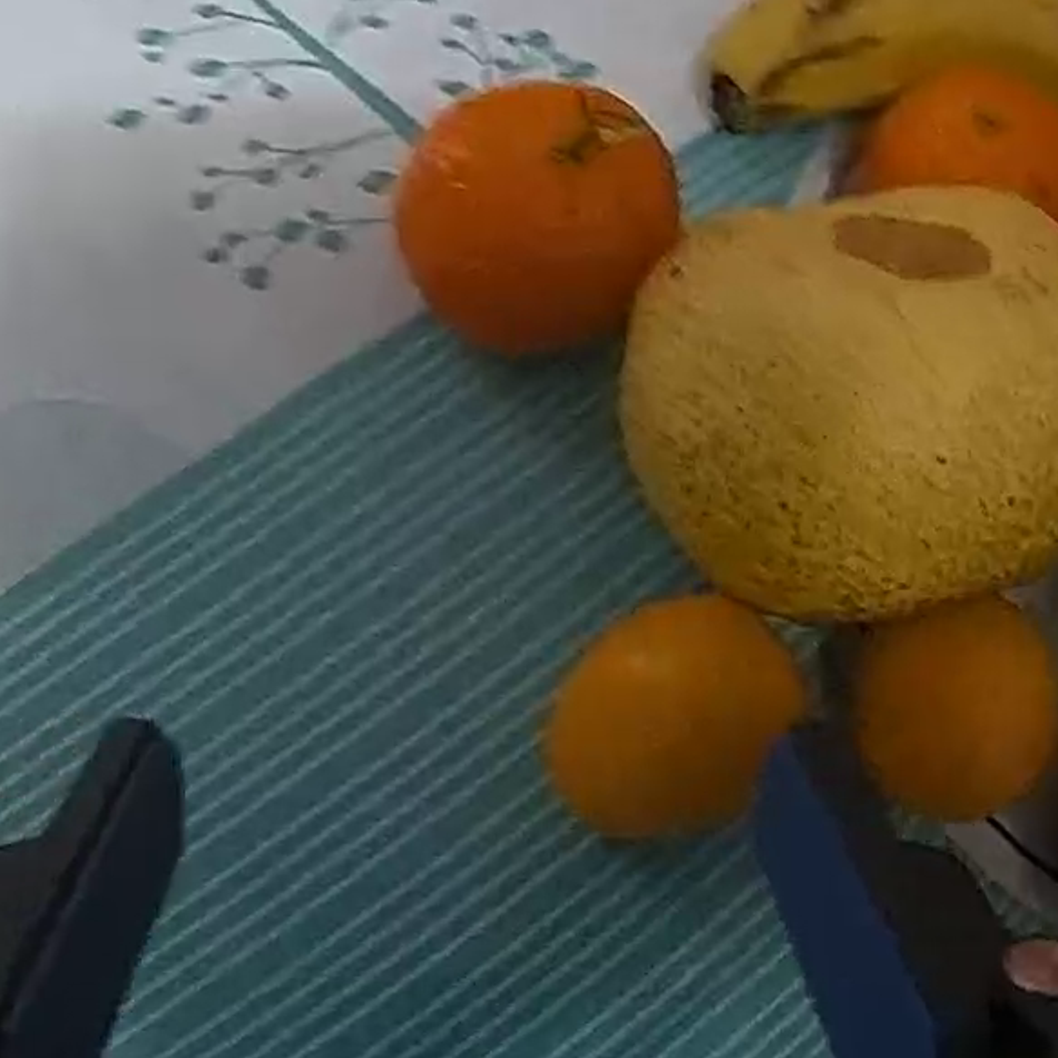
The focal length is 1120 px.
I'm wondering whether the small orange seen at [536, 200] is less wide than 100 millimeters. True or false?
True
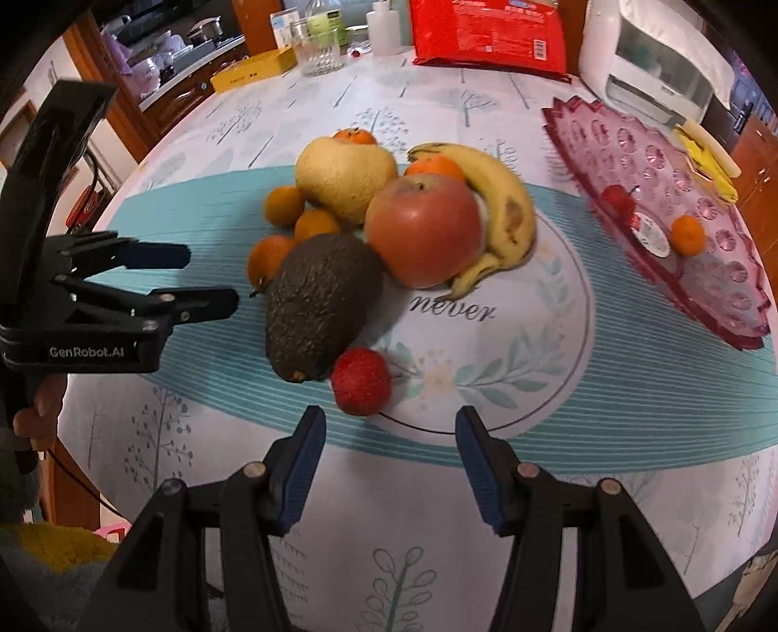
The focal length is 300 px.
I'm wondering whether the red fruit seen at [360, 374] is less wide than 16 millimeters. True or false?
False
